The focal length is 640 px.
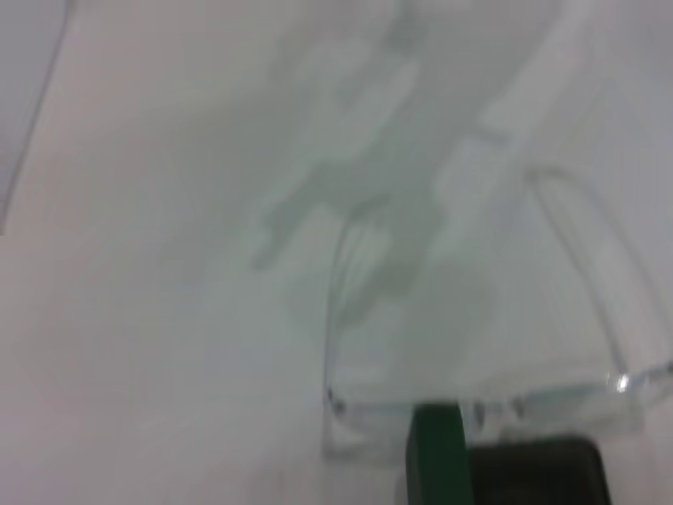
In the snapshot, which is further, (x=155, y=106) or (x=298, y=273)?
(x=155, y=106)

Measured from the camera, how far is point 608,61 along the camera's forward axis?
35.9 cm

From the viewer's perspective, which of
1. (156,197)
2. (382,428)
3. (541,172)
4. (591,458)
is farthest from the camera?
(156,197)

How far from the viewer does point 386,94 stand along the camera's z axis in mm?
402

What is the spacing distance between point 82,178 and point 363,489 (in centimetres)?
29.9

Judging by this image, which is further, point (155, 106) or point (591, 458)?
point (155, 106)

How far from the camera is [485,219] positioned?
335 millimetres

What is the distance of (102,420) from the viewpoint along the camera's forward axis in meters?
0.349

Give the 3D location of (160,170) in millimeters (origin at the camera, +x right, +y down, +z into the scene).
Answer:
(-114, -57, 433)

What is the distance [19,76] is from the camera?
48.5cm

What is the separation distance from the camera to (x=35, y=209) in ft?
1.492

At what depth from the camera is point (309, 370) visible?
1.063ft

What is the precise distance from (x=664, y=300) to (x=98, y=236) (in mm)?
330

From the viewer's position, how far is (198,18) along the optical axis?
0.507 meters

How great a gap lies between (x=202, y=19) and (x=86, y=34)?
114mm

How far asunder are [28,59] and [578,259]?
1.398 feet

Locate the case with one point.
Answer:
[437, 453]

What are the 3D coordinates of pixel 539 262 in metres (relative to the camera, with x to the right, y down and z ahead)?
(0.103, 0.003, 0.314)
